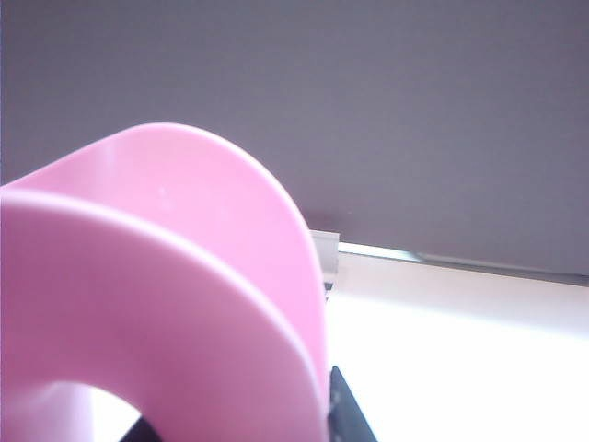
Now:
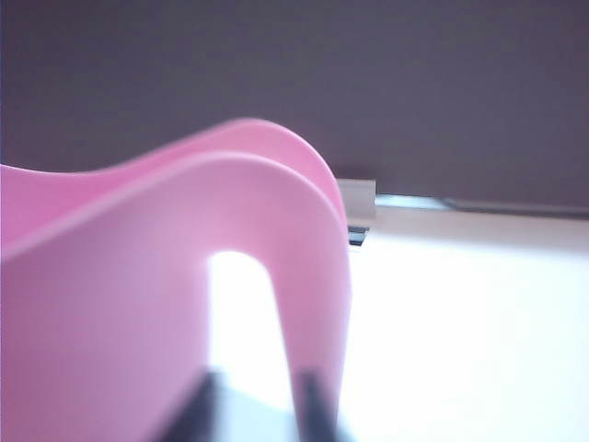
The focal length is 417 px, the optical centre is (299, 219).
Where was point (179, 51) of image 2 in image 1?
[116, 75]
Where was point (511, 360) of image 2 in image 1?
out of view
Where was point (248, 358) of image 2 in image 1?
out of view
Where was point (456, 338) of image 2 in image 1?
out of view
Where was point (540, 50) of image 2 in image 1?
[523, 111]
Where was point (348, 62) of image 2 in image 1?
[313, 105]
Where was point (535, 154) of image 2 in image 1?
[508, 215]
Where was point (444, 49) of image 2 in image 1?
[419, 101]
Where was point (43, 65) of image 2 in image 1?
out of view
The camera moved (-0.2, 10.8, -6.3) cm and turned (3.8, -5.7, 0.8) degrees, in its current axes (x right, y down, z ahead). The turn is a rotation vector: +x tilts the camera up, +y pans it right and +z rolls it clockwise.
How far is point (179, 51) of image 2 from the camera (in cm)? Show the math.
Match in image 1: (116, 75)
Lens distortion: small
Corrected for the turn = (116, 75) rotated by (-3.8, 5.7, -0.8) degrees = (165, 112)
Parallax in y = 112 − 51 = 61 px
Pixels from centre = 112 − 219 = -107 px
Depth = (focal length × move down − pixels from centre × move ahead) / parallax = (417 × 10.8 − (-107) × (-6.3)) / 61 = (4503.6 − 674.1) / 61 = 3829.5 / 61 = 62.8 cm
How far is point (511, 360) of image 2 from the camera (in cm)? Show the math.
Match in image 1: out of view, so can't triangulate
Depth by eye ≈ 33.7 cm
